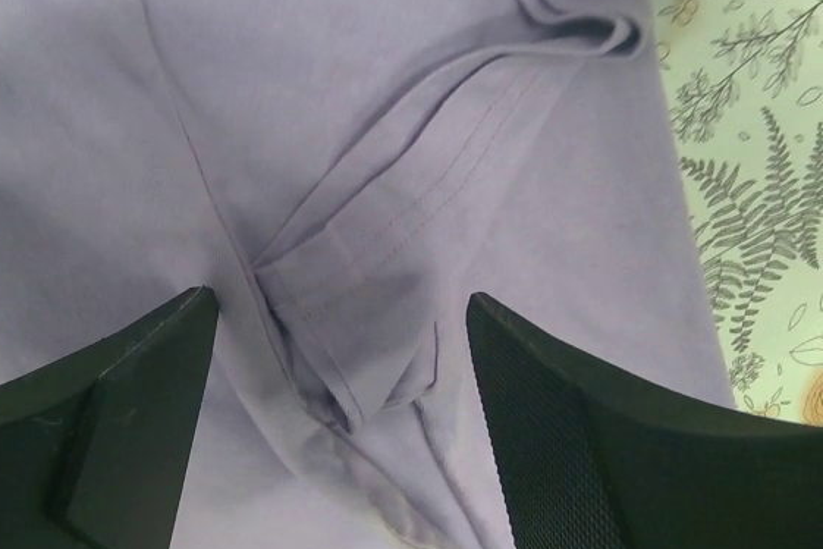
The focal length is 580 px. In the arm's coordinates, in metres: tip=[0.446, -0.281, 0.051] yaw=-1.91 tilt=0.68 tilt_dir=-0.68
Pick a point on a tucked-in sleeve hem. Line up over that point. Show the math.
Tucked-in sleeve hem: at (471, 154)
Where the gripper would land: (323, 283)
Error right in the picture ~ 0.046 m
Error up in the picture ~ 0.036 m
Picture right, in the arm's axes = (cos(yaw), sin(yaw)) = (cos(-1.91), sin(-1.91)) = (-0.333, -0.943)
Picture up, in the arm's axes = (-sin(yaw), cos(yaw)) = (0.943, -0.333)
Move = error right * picture right + error up * picture up = 0.046 * (-0.333, -0.943) + 0.036 * (0.943, -0.333) = (0.019, -0.055) m
Target = tip + move = (0.446, -0.281) + (0.019, -0.055) = (0.465, -0.336) m
Length of the move = sqrt(0.019**2 + (-0.055)**2) = 0.058 m
Lined up to begin with (within 0.02 m)? 0.058 >= 0.02, so no
